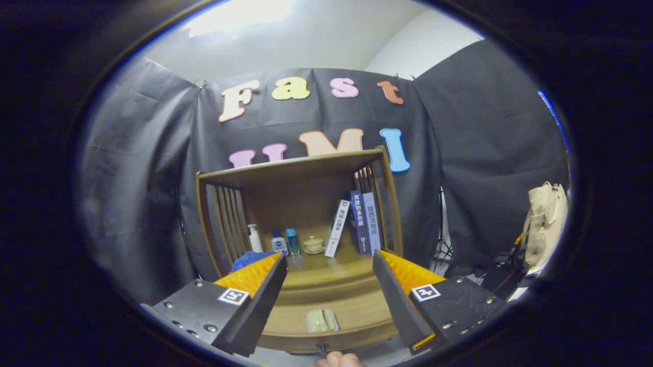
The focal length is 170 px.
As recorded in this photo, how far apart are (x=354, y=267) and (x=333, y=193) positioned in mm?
410

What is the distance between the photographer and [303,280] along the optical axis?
422 mm

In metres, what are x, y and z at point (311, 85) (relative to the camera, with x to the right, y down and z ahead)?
(-0.114, -0.778, 0.872)

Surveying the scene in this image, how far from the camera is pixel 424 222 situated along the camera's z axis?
3.113 feet

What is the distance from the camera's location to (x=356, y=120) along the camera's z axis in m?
0.89

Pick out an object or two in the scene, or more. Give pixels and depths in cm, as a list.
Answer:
- cabinet (301,224): 74.1 cm

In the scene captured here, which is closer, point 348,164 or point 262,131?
point 348,164

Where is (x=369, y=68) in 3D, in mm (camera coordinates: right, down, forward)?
(502, -1789, 1520)

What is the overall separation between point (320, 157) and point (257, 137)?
536mm

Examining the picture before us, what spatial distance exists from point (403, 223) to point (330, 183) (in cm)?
51.2

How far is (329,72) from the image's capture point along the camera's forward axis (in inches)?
36.17

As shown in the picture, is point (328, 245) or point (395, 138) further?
point (395, 138)

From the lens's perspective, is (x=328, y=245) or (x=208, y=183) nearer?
(x=208, y=183)

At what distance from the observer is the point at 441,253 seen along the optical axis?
3.681 feet

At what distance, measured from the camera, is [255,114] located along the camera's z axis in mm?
779

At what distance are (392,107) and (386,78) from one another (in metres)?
0.40

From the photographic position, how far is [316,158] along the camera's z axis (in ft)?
1.39

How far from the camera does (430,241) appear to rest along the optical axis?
99.1 cm
